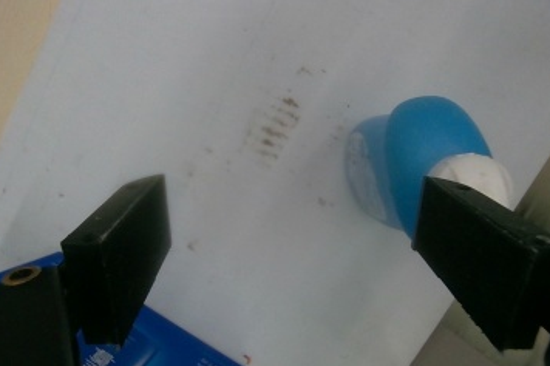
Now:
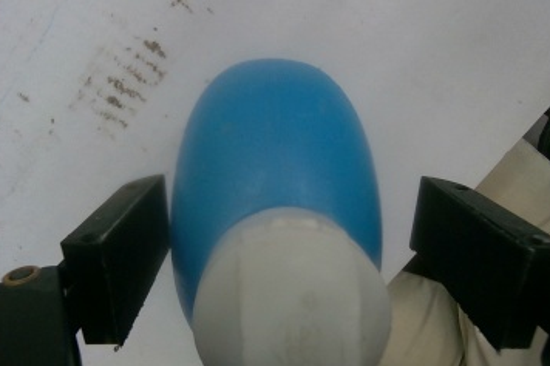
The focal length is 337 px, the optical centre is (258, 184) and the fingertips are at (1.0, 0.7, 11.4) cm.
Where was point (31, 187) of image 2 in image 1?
[217, 210]
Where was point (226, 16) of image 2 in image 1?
[335, 72]
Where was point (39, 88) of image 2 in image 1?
[218, 143]
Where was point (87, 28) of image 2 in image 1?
[245, 98]
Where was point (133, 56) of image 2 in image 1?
[277, 110]
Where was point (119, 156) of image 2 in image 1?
[274, 179]
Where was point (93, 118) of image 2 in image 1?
[254, 156]
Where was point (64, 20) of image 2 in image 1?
[230, 97]
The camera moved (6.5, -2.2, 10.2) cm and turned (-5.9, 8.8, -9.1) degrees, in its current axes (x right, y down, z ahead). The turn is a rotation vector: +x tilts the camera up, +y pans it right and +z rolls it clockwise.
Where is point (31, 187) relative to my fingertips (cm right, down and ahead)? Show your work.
In image 1: (217, 210)
Lens distortion: small
Without the rotation = (217, 210) rotated by (5.9, -8.8, 9.1) degrees = (162, 164)
Shift in x = 162 - 31 = 131 px
Pixels from centre = 162 - 258 = -96 px
Depth = (focal length * move right - pixels from centre * move ahead) / shift = (337 * 6.5 - (-96) * 10.2) / 131 = (2190.5 - (-979.2)) / 131 = 3169.7 / 131 = 24.2 cm
Right of the camera ≈ -16.5 cm
Down from the camera ≈ 0.3 cm
Offset = (right, down, depth) - fingertips = (-16.5, 0.3, 24.2) - (1.0, 0.7, 11.4) = (-17.5, -0.4, 12.8) cm
Between the fingers? no
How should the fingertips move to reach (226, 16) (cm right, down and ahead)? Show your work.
In image 1: (335, 72)
Lens distortion: small
Without the rotation = (335, 72) rotated by (5.9, -8.8, 9.1) degrees = (304, 46)
Shift in x = 304 - 226 = 78 px
Pixels from centre = 304 - 258 = 46 px
Depth = (focal length * move right - pixels from centre * move ahead) / shift = (337 * 6.5 - 46 * 10.2) / 78 = (2190.5 - 469.2) / 78 = 1721.3 / 78 = 22.1 cm
Right of the camera = (x - centre x) * depth / focal length = (226 - 258) * 22.1 / 337 = -2.1 cm
Down from the camera = (y - centre y) * depth / focal length = (16 - 184) * 22.1 / 337 = -11.0 cm
Offset = (right, down, depth) - fingertips = (-2.1, -11.0, 22.1) - (1.0, 0.7, 11.4) = (-3.1, -11.7, 10.7) cm
Between the fingers? no
